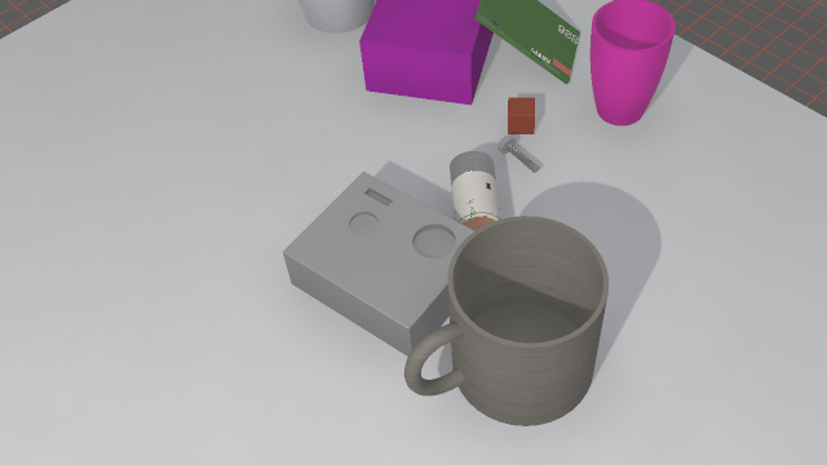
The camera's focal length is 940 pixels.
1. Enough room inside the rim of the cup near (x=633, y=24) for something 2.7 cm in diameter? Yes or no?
yes
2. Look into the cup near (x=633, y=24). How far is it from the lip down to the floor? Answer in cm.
8.2
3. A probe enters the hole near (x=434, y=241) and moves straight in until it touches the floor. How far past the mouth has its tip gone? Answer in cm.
0.5
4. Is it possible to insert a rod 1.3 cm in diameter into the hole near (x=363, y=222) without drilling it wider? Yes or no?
yes
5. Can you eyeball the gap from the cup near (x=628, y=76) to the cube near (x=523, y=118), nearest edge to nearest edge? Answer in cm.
4.4
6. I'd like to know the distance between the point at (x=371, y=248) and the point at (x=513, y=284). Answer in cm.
9.7
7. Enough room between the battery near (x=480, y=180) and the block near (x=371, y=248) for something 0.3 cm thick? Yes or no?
yes
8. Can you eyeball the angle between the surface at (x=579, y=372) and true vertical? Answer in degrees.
0
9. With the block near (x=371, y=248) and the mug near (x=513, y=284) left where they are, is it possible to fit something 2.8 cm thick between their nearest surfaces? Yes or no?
no
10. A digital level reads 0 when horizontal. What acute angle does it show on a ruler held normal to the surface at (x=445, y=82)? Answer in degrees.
0
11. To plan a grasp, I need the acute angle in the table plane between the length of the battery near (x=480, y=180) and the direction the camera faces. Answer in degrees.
2
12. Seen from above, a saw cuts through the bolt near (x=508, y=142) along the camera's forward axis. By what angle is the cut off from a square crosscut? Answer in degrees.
53
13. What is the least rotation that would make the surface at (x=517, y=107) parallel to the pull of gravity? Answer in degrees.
90
